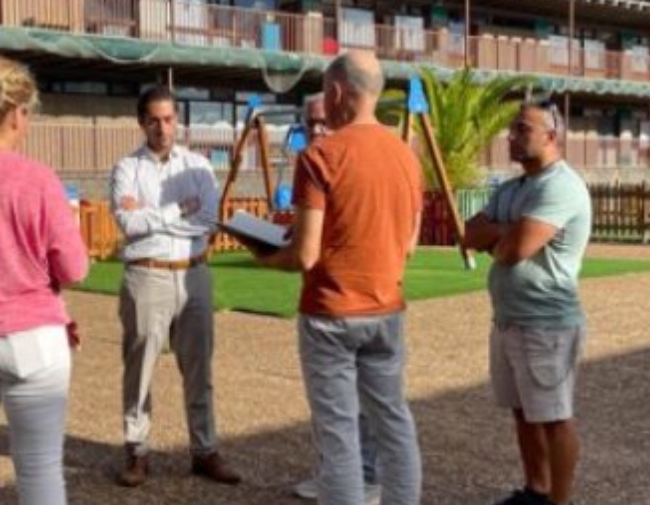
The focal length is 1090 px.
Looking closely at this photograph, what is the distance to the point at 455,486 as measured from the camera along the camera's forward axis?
474cm

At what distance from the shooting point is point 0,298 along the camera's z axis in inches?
112

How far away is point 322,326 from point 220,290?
887 centimetres

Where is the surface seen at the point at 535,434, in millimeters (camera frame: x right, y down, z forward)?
(784, 681, 4155)

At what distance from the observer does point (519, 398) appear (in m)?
4.15

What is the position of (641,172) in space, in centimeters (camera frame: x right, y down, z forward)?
(1026, -258, 3684)

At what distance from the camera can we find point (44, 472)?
2.92 meters

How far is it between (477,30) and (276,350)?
27547 millimetres

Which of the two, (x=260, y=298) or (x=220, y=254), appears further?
(x=220, y=254)

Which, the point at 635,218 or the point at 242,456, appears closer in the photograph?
the point at 242,456

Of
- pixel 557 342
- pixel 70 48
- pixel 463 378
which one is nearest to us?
pixel 557 342

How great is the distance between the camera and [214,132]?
27.0 m

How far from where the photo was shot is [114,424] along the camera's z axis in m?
5.91

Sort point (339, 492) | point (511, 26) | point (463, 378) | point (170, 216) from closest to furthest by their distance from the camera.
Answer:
point (339, 492) < point (170, 216) < point (463, 378) < point (511, 26)

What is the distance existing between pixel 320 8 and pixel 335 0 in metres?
2.63

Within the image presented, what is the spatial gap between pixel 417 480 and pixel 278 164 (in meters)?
22.8

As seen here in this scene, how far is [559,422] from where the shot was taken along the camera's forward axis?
4.05m

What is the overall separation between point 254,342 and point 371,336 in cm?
546

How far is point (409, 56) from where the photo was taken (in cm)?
2999

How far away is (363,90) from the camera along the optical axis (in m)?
3.42

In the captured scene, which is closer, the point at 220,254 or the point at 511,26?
the point at 220,254

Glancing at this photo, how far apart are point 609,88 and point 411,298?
23096 millimetres

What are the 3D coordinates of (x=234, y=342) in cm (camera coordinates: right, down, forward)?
(-74, 73, 882)
